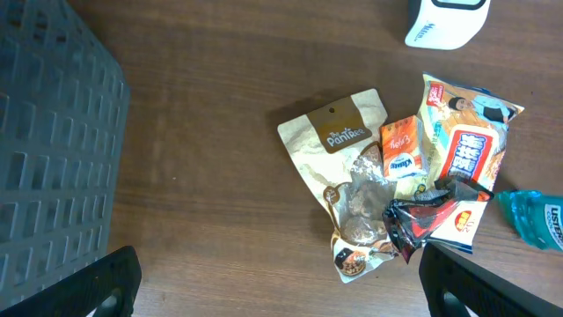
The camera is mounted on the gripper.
Operator: In a 1x2 grid whose cells are indexed by decreasing x, which cell contains the small orange packet at pixel column 402, row 151, column 1 or column 0?
Robot: column 0
Operator: Of the gripper's left or right sides in the wrist camera view, which one lacks the black-and-red wrapper at pixel column 422, row 219?
Robot: left
Operator: Which side of the photo, top or bottom, should a crop start from so that the black-and-red wrapper at pixel column 422, row 219 disappears before the small orange packet at pixel column 402, row 151?
Robot: bottom
